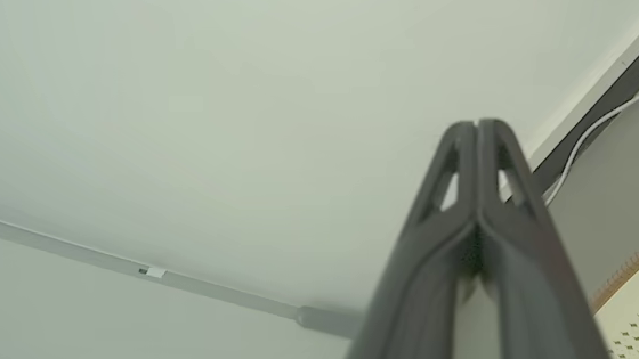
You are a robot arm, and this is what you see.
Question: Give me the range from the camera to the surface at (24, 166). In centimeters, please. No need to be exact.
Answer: 84

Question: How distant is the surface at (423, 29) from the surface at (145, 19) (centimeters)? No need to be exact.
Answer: 32

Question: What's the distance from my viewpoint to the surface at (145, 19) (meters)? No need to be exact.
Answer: 0.68

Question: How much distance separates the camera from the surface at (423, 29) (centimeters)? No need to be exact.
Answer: 66

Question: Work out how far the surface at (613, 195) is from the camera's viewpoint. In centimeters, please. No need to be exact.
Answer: 66

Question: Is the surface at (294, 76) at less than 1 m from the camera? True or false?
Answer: True

